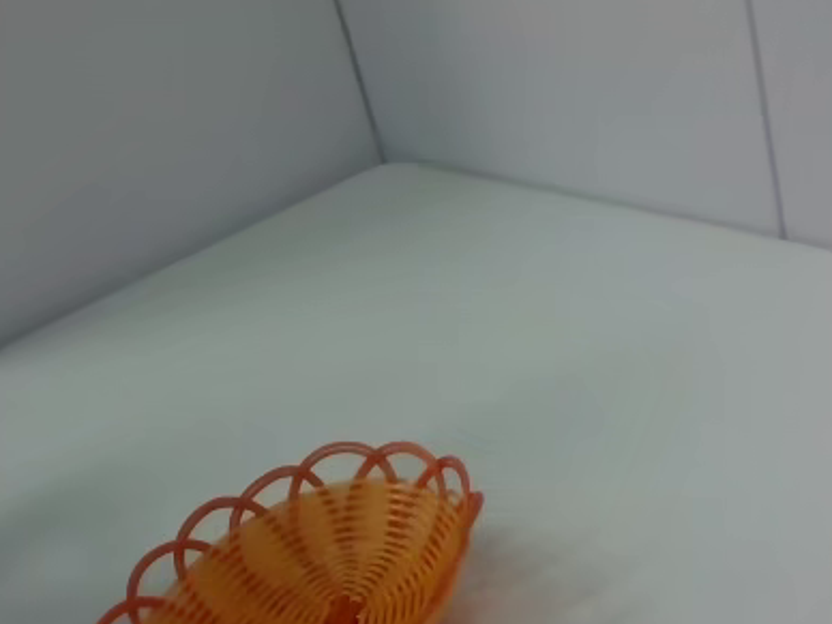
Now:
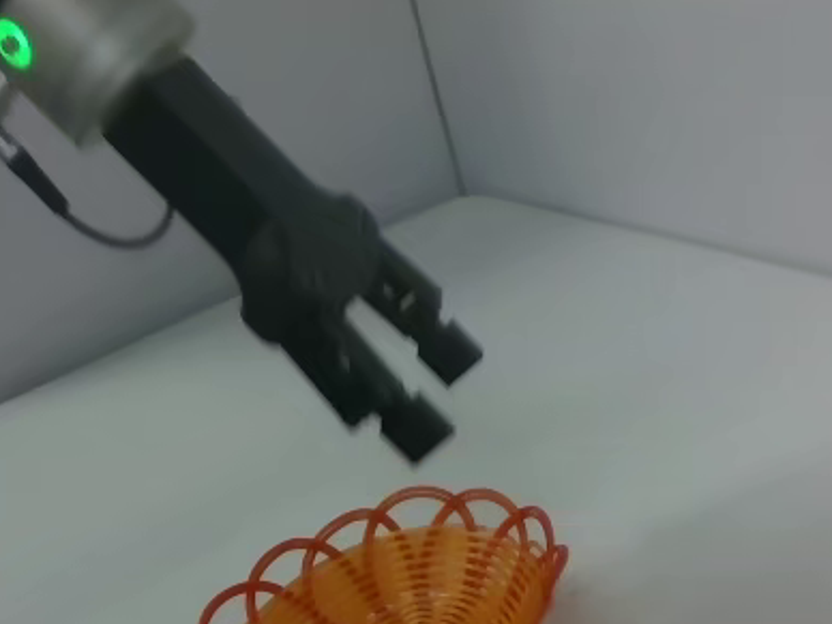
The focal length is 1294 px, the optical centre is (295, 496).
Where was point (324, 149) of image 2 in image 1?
[245, 119]
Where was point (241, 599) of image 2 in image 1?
[169, 558]
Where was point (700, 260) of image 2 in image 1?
[610, 220]
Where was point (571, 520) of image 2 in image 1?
[488, 472]
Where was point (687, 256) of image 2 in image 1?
[598, 216]
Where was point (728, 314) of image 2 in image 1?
[636, 270]
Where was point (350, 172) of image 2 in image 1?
[271, 142]
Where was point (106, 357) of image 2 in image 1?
[33, 331]
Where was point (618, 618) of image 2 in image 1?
[532, 563]
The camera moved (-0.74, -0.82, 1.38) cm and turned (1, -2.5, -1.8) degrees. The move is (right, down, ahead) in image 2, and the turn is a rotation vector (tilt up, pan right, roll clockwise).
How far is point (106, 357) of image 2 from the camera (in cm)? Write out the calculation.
Same point in image 1: (33, 331)
Lens distortion: small
With the camera's turn undone = (33, 331) rotated by (-1, 2.5, 1.8) degrees = (97, 348)
Disparity in x = 97 - 106 = -9 px, too small to triangulate
Depth by eye ≈ 98.0 cm
